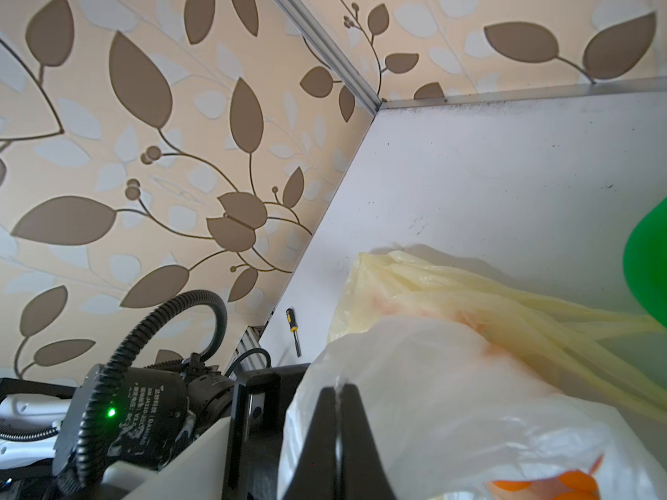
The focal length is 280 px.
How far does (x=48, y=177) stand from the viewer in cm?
53.2

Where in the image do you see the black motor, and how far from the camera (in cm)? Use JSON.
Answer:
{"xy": [135, 411], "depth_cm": 19.3}

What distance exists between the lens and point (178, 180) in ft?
2.11

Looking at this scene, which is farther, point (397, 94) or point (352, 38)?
point (397, 94)

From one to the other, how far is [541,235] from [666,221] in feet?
0.47

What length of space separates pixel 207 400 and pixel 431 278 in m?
0.37

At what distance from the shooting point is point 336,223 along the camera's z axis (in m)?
0.74

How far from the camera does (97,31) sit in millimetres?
502

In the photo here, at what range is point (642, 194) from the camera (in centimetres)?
33.2

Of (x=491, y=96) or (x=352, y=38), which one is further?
(x=352, y=38)

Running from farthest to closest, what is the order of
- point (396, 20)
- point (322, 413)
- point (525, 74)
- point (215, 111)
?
point (215, 111), point (396, 20), point (525, 74), point (322, 413)

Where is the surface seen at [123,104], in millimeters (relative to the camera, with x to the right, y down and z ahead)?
(-417, -270, 552)

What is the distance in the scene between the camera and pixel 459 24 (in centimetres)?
46.4

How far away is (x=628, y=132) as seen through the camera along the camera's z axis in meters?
0.36

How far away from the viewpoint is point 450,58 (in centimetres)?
53.4

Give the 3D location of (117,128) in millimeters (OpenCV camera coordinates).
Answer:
(-434, -227, 559)

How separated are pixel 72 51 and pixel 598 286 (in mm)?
880

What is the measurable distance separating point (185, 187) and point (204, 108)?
0.17 metres
